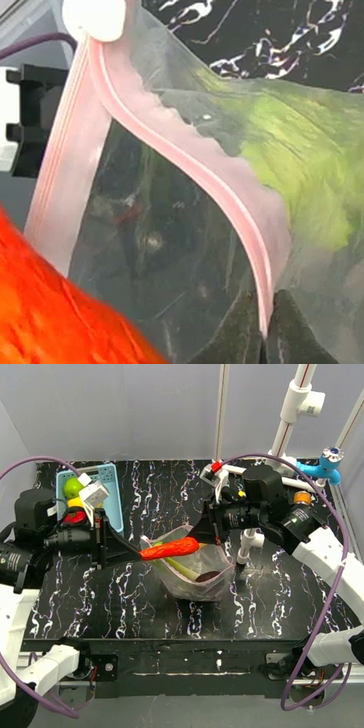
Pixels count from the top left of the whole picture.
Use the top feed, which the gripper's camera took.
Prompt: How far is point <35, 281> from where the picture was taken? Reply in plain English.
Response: The depth of point <35, 281> is 145 mm.

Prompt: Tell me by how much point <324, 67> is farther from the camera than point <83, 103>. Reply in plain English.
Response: Behind point <83, 103>, at a greater camera distance, sits point <324, 67>, by 334 mm.

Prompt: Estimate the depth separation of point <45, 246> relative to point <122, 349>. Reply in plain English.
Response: Along the optical axis, point <45, 246> lies beyond point <122, 349> by 57 mm.

